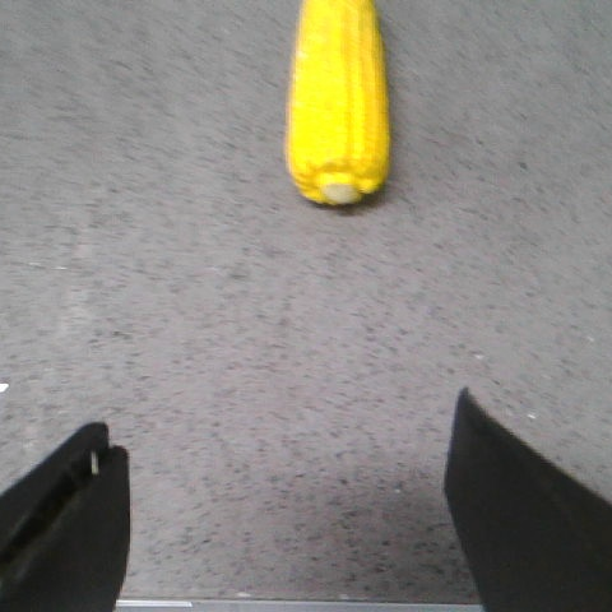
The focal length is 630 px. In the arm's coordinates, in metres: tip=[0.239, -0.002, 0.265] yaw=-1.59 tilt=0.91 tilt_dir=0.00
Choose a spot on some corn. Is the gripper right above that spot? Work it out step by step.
Corn: pixel (339, 101)
Spot straight below the gripper: (301, 578)
Offset right in the picture ≈ 0.028 m
Offset up in the picture ≈ 0.212 m
Picture right, in the arm's axes = (cos(yaw), sin(yaw)) = (cos(-1.59), sin(-1.59)) = (-0.019, -1.000)
Picture up, in the arm's axes = (-sin(yaw), cos(yaw)) = (1.000, -0.019)
Move = offset right × picture right + offset up × picture up = 0.028 × (-0.019, -1.000) + 0.212 × (1.000, -0.019) = (0.211, -0.032) m
Target = tip + move = (0.239, -0.002) + (0.211, -0.032) = (0.450, -0.034) m
Distance to move = √(0.211² + (-0.032)²) = 0.213 m
Lined up (within 0.02 m)? 0.213 ≥ 0.02, so no
